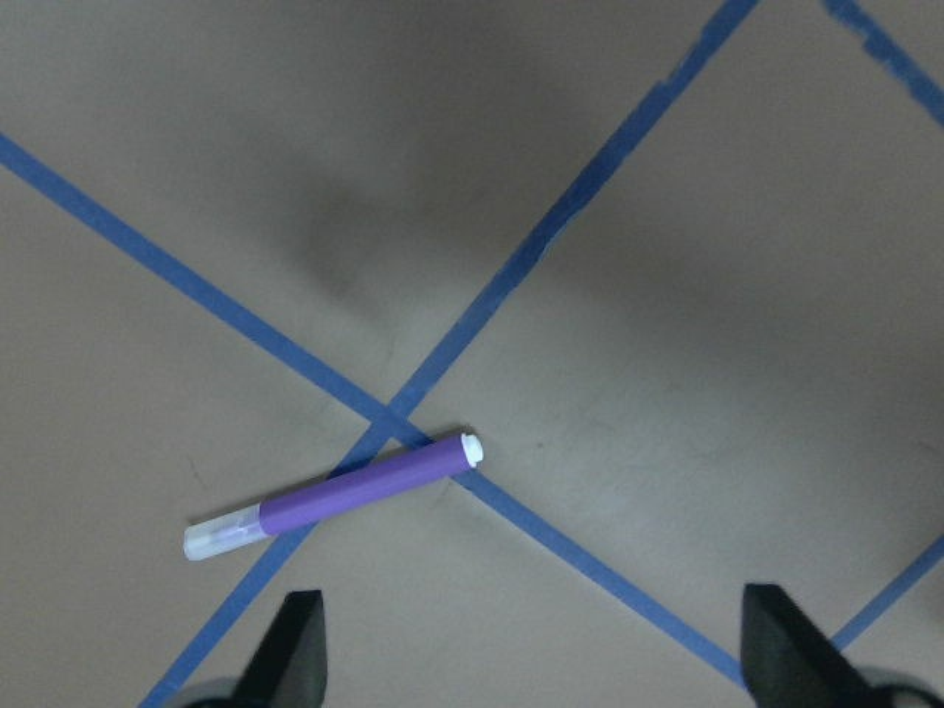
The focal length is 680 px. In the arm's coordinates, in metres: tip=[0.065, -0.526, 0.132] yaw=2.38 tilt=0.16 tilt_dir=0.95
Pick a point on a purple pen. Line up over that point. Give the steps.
Purple pen: at (453, 456)
Spot straight below the gripper: (498, 412)
Gap right in the image: about -0.019 m
Gap up in the image: about -0.015 m
Image right, in the arm's axes = (cos(yaw), sin(yaw)) = (cos(2.38), sin(2.38)) = (-0.724, 0.690)
Image up, in the arm's axes = (-sin(yaw), cos(yaw)) = (-0.690, -0.724)
Move = gap right * image right + gap up * image up = -0.019 * (-0.724, 0.690) + (-0.015) * (-0.690, -0.724) = (0.024, -0.002) m
Goal = tip + move = (0.065, -0.526) + (0.024, -0.002) = (0.089, -0.528) m
Distance to move = sqrt(0.024^2 + (-0.002)^2) = 0.024 m
Lined up before moving (within 0.02 m)? 0.024 >= 0.02, so no
